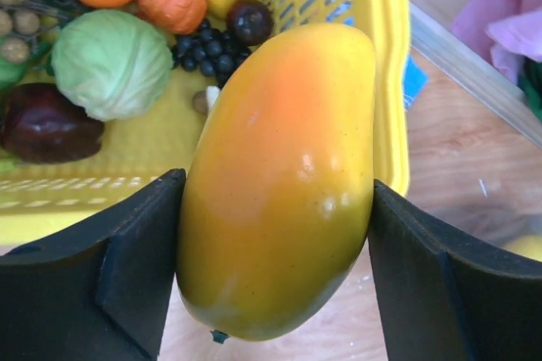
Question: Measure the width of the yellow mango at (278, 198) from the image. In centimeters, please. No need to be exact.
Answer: 6

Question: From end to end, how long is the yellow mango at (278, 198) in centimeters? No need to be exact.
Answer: 11

